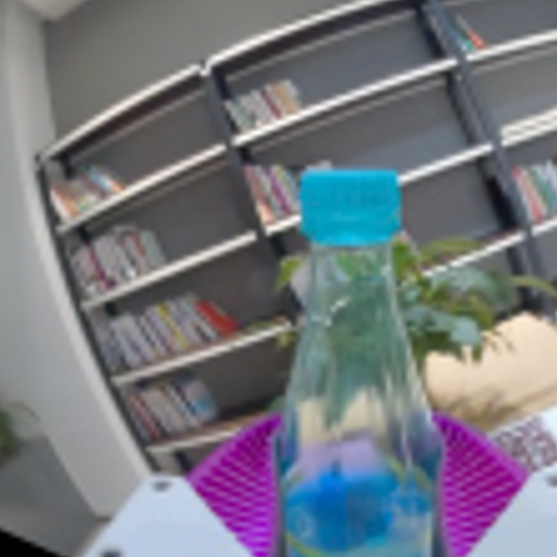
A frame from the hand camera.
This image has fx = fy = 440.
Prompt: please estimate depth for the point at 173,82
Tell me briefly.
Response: 1.87 meters.

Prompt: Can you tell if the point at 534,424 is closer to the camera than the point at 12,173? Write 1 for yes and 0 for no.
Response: 1

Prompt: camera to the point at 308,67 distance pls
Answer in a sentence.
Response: The camera is 2.02 meters from the point at 308,67.

